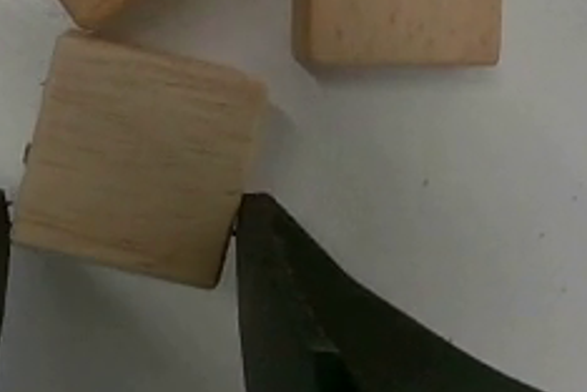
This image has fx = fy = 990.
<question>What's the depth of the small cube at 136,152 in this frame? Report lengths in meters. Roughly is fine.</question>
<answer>Estimated at 0.13 m.</answer>
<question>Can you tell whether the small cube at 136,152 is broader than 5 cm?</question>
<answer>no</answer>
